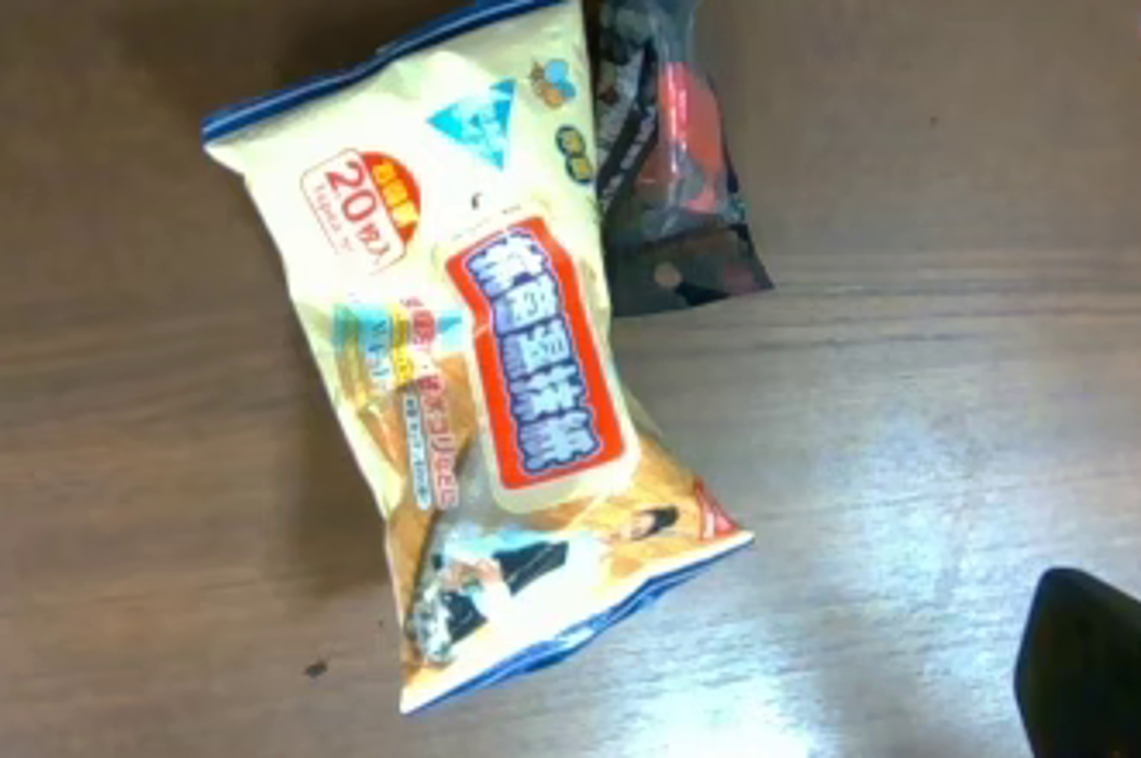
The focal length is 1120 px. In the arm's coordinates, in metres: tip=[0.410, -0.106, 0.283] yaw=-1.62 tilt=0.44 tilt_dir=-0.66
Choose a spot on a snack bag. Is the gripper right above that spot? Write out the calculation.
Snack bag: at (411, 160)
Where the gripper would land: (249, 256)
Error right in the image ≈ 0.049 m
Error up in the image ≈ 0.033 m
Image right, in the arm's axes = (cos(yaw), sin(yaw)) = (cos(-1.62), sin(-1.62)) = (-0.049, -0.999)
Image up, in the arm's axes = (-sin(yaw), cos(yaw)) = (0.999, -0.049)
Move = error right · image right + error up · image up = 0.049 · (-0.049, -0.999) + 0.033 · (0.999, -0.049) = (0.031, -0.051) m
Target = tip + move = (0.410, -0.106) + (0.031, -0.051) = (0.441, -0.157) m
Distance to move = √(0.031² + (-0.051)²) = 0.060 m
Lined up (within 0.02 m)? 0.060 ≥ 0.02, so no
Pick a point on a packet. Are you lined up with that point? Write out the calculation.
Packet: at (687, 263)
Where the gripper would land: (249, 256)
Error right in the image ≈ 0.155 m
Error up in the image ≈ -0.004 m
Image right, in the arm's axes = (cos(yaw), sin(yaw)) = (cos(-1.62), sin(-1.62)) = (-0.049, -0.999)
Image up, in the arm's axes = (-sin(yaw), cos(yaw)) = (0.999, -0.049)
Move = error right · image right + error up · image up = 0.155 · (-0.049, -0.999) + (-0.004) · (0.999, -0.049) = (-0.012, -0.155) m
Target = tip + move = (0.410, -0.106) + (-0.012, -0.155) = (0.398, -0.261) m
Distance to move = √((-0.012)² + (-0.155)²) = 0.155 m
Lined up (within 0.02 m)? 0.155 ≥ 0.02, so no
